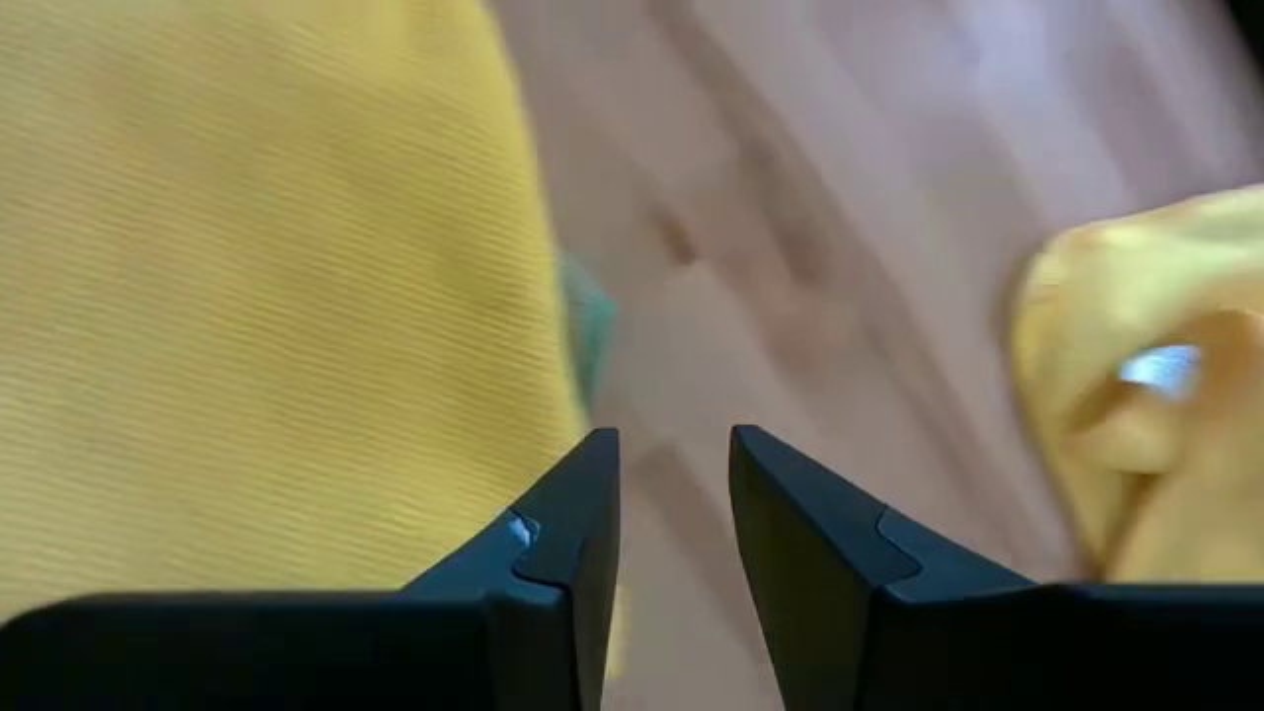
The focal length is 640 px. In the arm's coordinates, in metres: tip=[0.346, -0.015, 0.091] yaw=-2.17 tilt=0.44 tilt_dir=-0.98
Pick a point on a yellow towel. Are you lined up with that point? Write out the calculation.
Yellow towel: pixel (1142, 285)
Going straight down, the gripper lands at: (608, 423)
Gap right in the picture ≈ 0.206 m
Gap up in the picture ≈ 0.053 m
Picture right, in the arm's axes = (cos(yaw), sin(yaw)) = (cos(-2.17), sin(-2.17)) = (-0.564, -0.826)
Picture up, in the arm's axes = (-sin(yaw), cos(yaw)) = (0.826, -0.564)
Move = gap right × picture right + gap up × picture up = 0.206 × (-0.564, -0.826) + 0.053 × (0.826, -0.564) = (-0.072, -0.200) m
Target = tip + move = (0.346, -0.015) + (-0.072, -0.200) = (0.274, -0.215) m
Distance to move = √((-0.072)² + (-0.200)²) = 0.213 m
Lined up (within 0.02 m)? 0.213 ≥ 0.02, so no
